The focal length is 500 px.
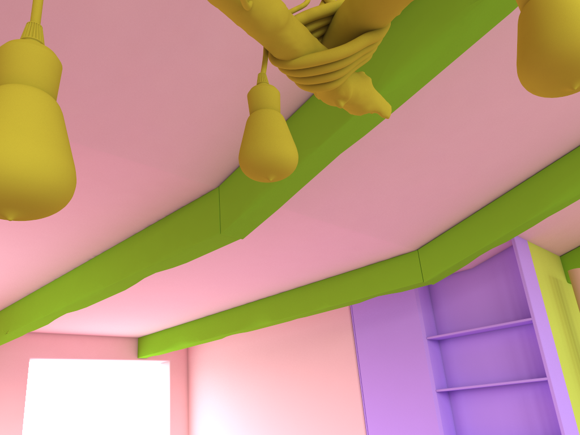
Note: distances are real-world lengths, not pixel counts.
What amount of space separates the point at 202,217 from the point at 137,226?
0.61 m

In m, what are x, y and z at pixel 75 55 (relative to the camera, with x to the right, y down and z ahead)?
(-0.78, -0.61, 1.82)

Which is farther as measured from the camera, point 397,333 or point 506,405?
point 397,333

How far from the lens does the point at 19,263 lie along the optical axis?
3.56 metres

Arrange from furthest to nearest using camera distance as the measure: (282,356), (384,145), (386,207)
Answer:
(282,356)
(386,207)
(384,145)

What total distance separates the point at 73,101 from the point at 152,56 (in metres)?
0.38

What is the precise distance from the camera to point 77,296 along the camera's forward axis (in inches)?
143

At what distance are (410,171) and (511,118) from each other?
2.09 feet

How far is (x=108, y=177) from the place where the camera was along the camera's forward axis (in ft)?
8.15

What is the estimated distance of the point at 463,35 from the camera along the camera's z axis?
1.88m

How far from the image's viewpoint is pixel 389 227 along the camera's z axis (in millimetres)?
3624

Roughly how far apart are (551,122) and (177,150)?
2242mm

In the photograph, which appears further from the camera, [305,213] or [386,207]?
[386,207]

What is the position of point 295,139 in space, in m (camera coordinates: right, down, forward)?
(0.02, -0.39, 2.32)

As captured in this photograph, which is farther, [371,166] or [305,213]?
[305,213]

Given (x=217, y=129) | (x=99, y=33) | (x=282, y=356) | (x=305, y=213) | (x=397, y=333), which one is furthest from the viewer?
(x=282, y=356)

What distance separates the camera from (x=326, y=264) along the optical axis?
167 inches

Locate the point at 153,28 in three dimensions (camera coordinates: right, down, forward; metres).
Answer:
(-0.49, -0.70, 1.82)

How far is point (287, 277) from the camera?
14.9 ft

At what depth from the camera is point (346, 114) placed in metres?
2.12

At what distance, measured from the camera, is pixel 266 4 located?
0.83m

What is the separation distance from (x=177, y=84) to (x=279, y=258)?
2.13m

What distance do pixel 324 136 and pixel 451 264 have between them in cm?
209
